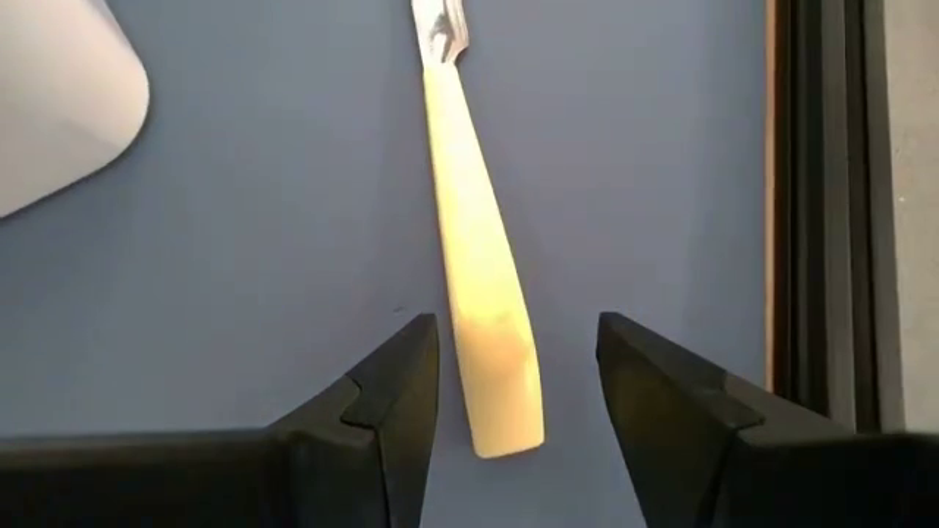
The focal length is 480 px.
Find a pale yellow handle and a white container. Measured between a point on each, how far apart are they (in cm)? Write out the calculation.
Pale yellow handle: at (496, 357), depth ≈ 11.7 cm
White container: at (74, 75), depth ≈ 10.9 cm
Offset in the image plane ≈ 11.8 cm
Depth offset = 11.7 − 10.9 = 0.8 cm
Total distance = √(offset in the image plane² + depth offset²) = √(11.8² + 0.8²) = 11.8 cm
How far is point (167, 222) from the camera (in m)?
0.13
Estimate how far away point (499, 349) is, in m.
0.12
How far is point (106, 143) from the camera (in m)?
0.13
